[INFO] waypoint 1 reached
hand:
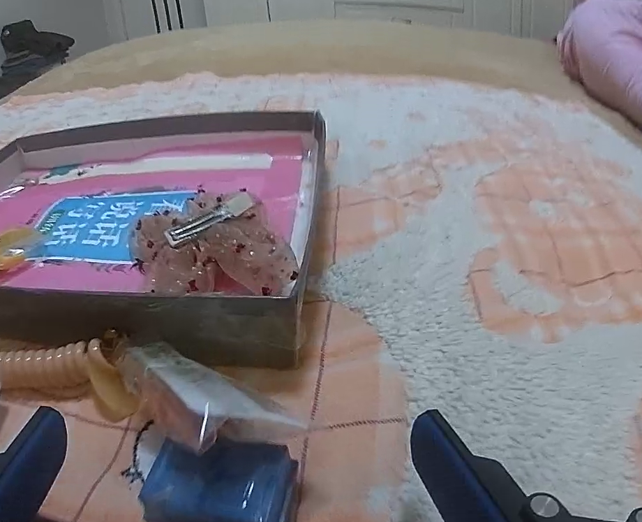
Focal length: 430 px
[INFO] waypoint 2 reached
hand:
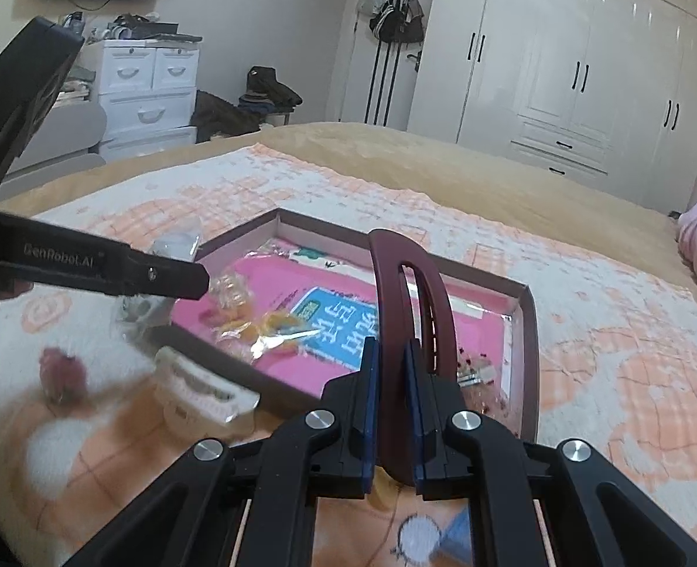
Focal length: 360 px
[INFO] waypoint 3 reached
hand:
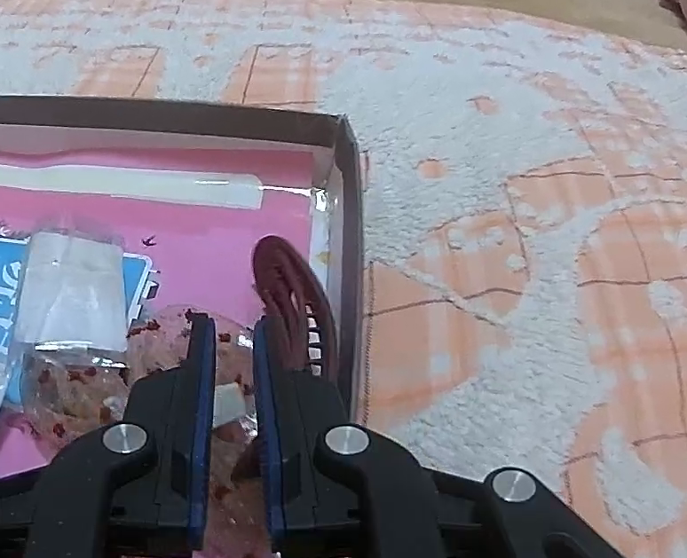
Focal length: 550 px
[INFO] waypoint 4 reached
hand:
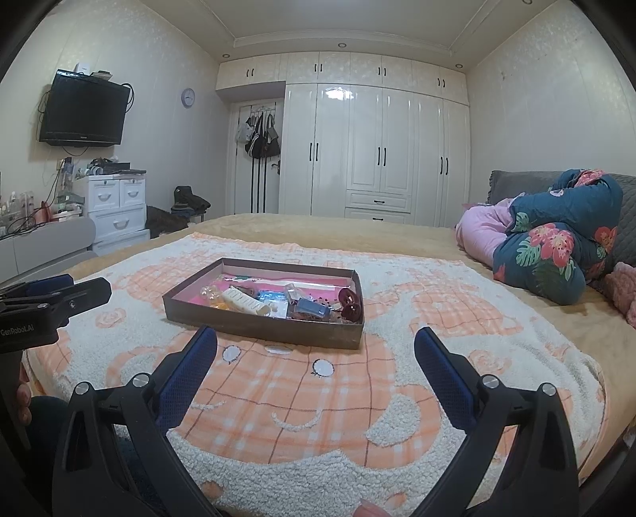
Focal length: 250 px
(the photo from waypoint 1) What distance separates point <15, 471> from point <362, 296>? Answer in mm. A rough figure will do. 166 mm
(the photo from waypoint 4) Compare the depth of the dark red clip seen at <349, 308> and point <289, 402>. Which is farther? the dark red clip seen at <349, 308>
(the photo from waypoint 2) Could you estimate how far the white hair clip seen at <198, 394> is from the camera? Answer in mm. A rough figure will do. 194 mm
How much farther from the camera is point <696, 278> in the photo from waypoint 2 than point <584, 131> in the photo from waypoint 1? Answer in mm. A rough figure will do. 141 mm
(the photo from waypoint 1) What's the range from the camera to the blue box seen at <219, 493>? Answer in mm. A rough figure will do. 105 mm
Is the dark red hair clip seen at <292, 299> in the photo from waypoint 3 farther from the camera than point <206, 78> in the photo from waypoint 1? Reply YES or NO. NO
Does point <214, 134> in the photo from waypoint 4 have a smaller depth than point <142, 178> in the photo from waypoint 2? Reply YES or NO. NO
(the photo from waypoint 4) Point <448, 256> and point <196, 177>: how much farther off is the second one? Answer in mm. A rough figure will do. 1750 mm
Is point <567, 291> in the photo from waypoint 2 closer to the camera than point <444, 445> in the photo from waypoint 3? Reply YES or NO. NO
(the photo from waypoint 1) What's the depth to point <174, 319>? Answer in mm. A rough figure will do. 158 mm
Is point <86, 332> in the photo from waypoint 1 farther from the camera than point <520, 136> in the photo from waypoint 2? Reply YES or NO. NO
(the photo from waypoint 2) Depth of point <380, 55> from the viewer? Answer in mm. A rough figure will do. 2835 mm
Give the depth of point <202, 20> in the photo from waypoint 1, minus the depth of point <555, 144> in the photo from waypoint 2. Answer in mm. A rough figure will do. 619 mm
